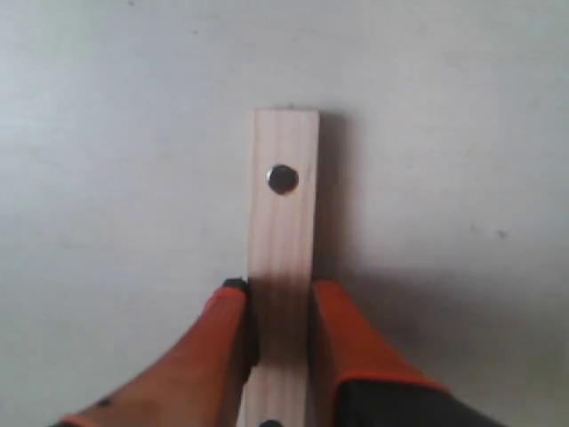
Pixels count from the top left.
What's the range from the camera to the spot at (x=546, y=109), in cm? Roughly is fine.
12 cm
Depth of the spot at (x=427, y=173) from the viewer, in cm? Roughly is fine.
12 cm
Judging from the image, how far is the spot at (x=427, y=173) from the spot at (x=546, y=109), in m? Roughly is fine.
0.03 m
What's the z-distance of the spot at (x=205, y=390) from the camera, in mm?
67 mm
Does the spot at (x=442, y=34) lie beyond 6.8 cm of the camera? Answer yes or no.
yes
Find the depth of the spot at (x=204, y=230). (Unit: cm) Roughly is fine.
14 cm
